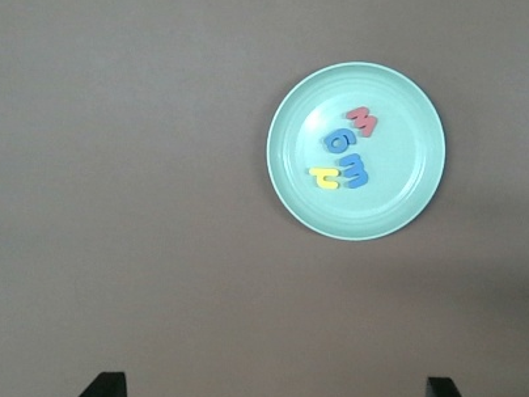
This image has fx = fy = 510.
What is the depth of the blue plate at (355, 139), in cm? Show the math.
Real span ~ 19.9 cm
Opposite edges: (267, 151), (444, 151)
Span in the image = 444 - 267 = 177 px
Distance from the camera = focal length * real span / span in the image = 510 * 19.9 / 177 = 57.3 cm
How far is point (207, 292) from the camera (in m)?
0.632
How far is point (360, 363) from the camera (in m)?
0.632
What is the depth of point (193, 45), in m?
0.589
